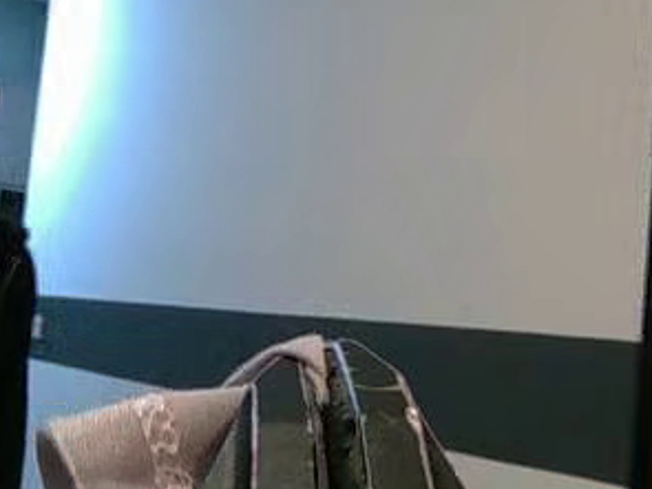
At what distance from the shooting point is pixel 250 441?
0.084m

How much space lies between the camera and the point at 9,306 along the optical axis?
115.3cm

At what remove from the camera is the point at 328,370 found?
98 mm

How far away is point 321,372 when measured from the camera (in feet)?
0.319

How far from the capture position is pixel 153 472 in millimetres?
96

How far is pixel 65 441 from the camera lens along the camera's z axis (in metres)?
0.095

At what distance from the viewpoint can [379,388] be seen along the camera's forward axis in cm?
9.5
